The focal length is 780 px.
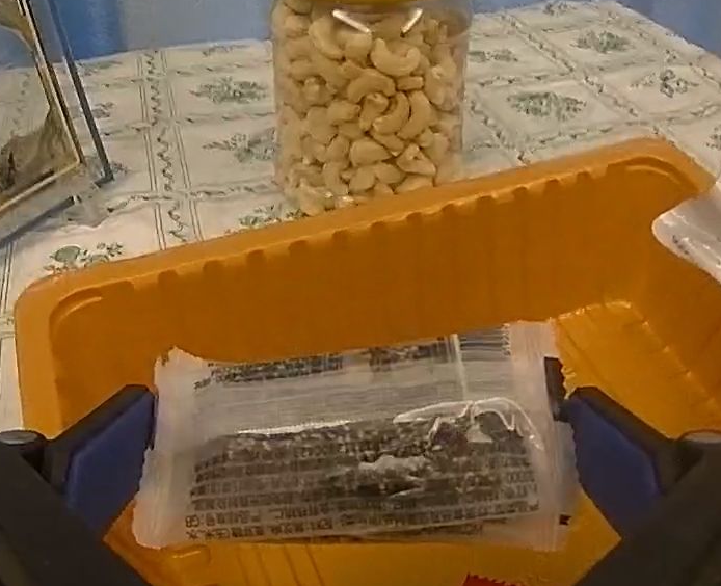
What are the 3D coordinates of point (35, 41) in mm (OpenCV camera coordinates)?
(-166, -125, 355)

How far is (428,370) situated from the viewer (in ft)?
0.489

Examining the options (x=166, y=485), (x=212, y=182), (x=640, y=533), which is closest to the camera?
(x=640, y=533)

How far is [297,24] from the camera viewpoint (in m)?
0.342

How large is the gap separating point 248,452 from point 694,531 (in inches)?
3.44

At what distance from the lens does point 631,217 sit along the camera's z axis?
1.040ft

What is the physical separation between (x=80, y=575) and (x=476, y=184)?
243 mm

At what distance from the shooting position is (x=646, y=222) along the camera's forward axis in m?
0.316

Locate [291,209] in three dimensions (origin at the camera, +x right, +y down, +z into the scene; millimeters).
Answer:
(-36, -44, 403)

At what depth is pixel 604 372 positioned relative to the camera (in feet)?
1.007

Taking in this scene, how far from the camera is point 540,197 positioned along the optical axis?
0.971ft

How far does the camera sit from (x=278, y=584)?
238mm

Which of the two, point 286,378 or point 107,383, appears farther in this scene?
point 107,383

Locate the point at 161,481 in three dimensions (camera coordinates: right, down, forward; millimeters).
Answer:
(-38, 36, 141)

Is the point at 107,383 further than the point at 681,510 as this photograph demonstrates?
Yes

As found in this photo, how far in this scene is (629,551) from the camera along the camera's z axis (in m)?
0.074

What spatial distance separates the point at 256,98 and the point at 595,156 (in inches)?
10.76

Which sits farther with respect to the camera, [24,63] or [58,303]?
[24,63]

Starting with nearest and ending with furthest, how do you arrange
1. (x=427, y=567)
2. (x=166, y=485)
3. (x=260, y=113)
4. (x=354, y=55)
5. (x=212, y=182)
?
(x=166, y=485) → (x=427, y=567) → (x=354, y=55) → (x=212, y=182) → (x=260, y=113)

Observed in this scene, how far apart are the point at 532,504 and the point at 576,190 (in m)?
0.194

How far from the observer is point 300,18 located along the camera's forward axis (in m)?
0.341

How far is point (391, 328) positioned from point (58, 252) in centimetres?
18.2

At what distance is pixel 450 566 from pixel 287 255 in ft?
0.390
